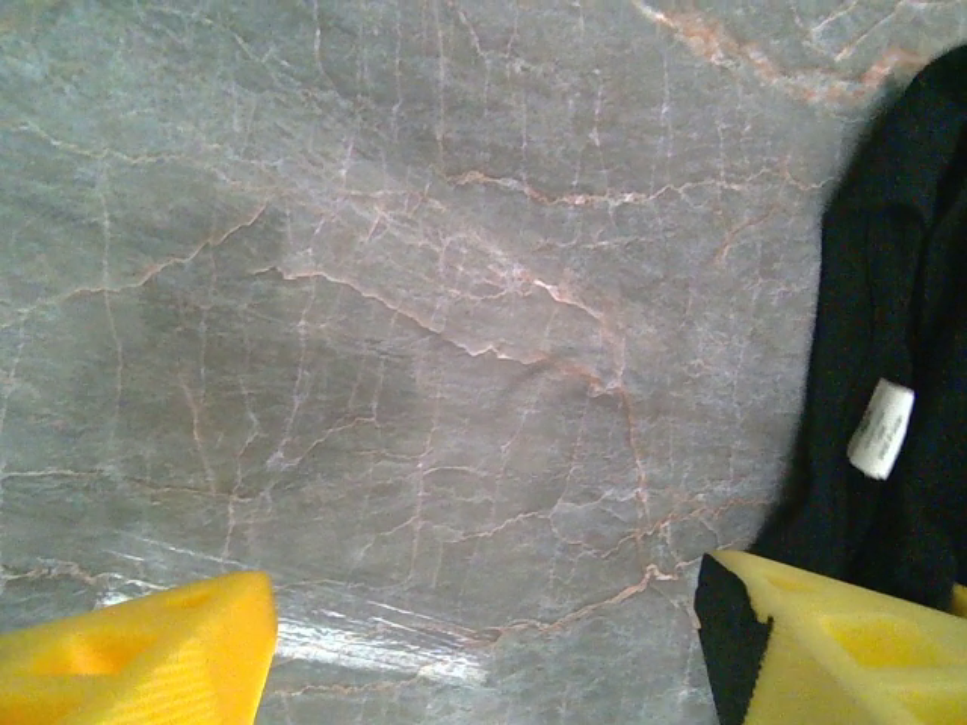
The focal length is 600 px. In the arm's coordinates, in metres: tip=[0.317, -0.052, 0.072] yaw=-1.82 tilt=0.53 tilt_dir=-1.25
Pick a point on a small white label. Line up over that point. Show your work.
Small white label: at (881, 428)
Going straight down, the gripper lands at: (376, 466)
Offset right in the picture ≈ 0.180 m
Offset up in the picture ≈ -0.011 m, ignoring height (the point only appears above the landing spot because of the viewpoint)
Picture right, in the arm's axes = (cos(yaw), sin(yaw)) = (cos(-1.82), sin(-1.82)) = (-0.247, -0.969)
Picture up, in the arm's axes = (-sin(yaw), cos(yaw)) = (0.969, -0.247)
Move = offset right × picture right + offset up × picture up = 0.180 × (-0.247, -0.969) + (-0.011) × (0.969, -0.247) = (-0.055, -0.172) m
New position = tip + move = (0.317, -0.052) + (-0.055, -0.172) = (0.262, -0.224) m
Length of the move = √((-0.055)² + (-0.172)²) = 0.181 m
Lined up before the move (within 0.02 m)? 0.181 ≥ 0.02, so no
